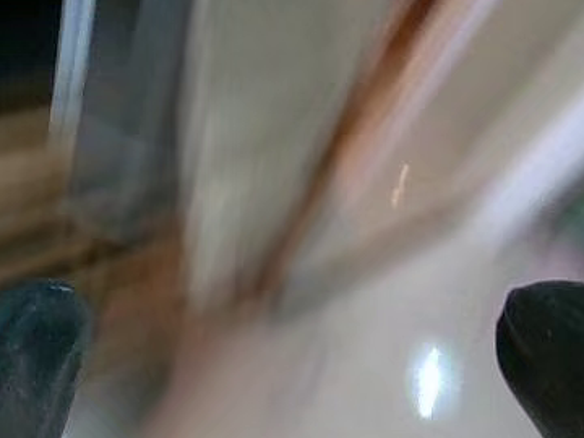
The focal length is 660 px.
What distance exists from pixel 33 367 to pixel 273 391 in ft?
2.679

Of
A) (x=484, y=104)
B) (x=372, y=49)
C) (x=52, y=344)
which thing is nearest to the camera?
(x=52, y=344)

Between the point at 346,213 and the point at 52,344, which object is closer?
the point at 52,344

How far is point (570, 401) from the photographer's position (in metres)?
0.084

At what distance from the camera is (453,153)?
36.41 inches

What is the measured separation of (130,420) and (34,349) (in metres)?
0.771

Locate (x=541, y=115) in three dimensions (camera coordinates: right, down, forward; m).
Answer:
(0.388, -0.159, 1.064)

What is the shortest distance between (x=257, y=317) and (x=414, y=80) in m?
0.400

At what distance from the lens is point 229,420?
826 millimetres

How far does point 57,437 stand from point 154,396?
76.3 centimetres

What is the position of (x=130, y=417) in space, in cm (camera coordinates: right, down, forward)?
(-20.2, 24.9, 79.1)

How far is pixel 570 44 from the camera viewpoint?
86.9 centimetres

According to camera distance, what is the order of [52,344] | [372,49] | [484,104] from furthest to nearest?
1. [484,104]
2. [372,49]
3. [52,344]

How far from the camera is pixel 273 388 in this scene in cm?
86.5

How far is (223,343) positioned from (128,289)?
18.0cm

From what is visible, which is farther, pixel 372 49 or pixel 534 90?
pixel 534 90

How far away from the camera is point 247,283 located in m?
0.926

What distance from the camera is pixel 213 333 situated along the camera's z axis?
2.889 feet

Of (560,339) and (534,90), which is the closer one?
(560,339)

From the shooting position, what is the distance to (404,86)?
69.9cm

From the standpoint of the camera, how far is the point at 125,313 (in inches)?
31.19

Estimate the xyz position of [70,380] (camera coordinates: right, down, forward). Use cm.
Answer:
(-3.2, 2.3, 9.1)

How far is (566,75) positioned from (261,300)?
21.32 inches
